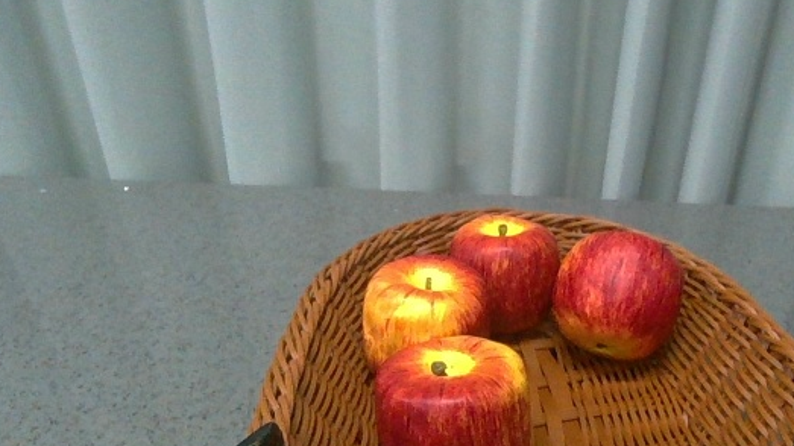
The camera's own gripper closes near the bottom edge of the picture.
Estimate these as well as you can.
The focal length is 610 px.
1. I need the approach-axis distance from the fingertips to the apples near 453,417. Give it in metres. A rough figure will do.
About 0.10 metres.
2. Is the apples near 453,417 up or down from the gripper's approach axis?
Down.
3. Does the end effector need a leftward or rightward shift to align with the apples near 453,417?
Left.
